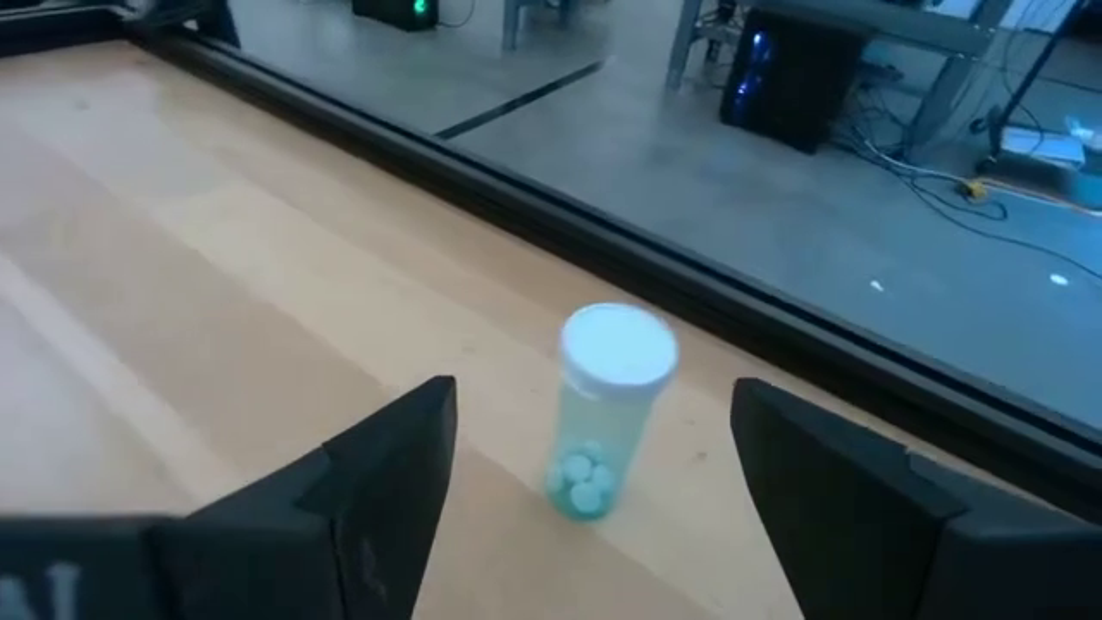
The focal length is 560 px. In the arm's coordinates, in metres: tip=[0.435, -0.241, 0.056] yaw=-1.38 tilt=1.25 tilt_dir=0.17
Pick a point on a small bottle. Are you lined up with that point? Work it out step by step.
Small bottle: pixel (617, 343)
Spot straight below the gripper: (577, 560)
Offset right in the image ≈ 0.004 m
Offset up in the image ≈ 0.021 m
Image right, in the arm's axes = (cos(yaw), sin(yaw)) = (cos(-1.38), sin(-1.38)) = (0.190, -0.982)
Image up, in the arm's axes = (-sin(yaw), cos(yaw)) = (0.982, 0.190)
Move = offset right · image right + offset up · image up = 0.004 · (0.190, -0.982) + 0.021 · (0.982, 0.190) = (0.021, 0.000) m
Goal = tip + move = (0.435, -0.241) + (0.021, 0.000) = (0.456, -0.241) m
Length of the move = √(0.021² + 0.000²) = 0.021 m
Lined up (within 0.02 m)? 0.021 ≥ 0.02, so no
